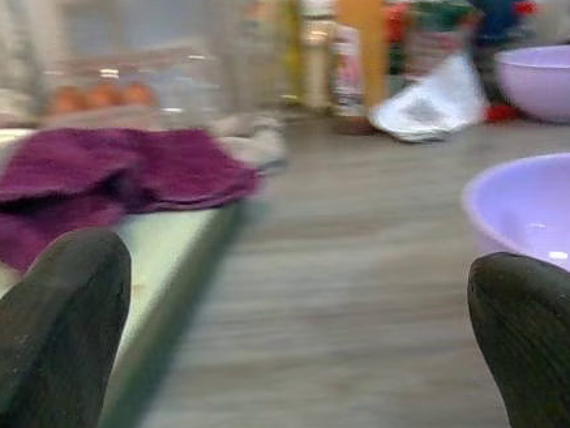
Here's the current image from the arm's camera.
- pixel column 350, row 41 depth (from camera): 0.54 m
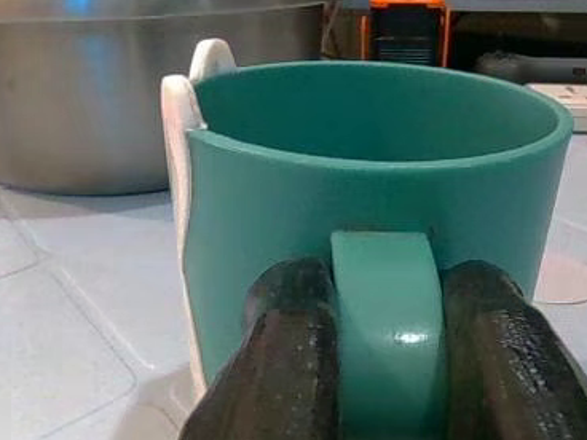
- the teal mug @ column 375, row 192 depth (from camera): 0.10 m
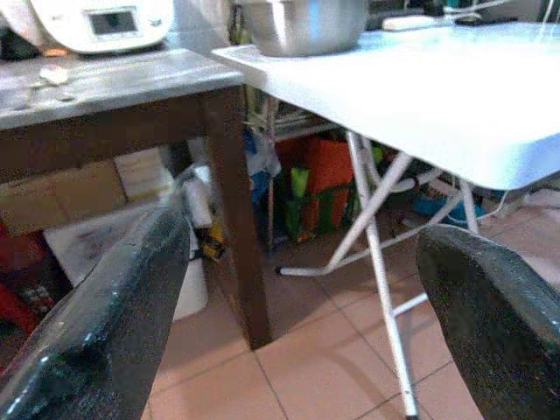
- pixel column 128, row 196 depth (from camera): 1.08 m
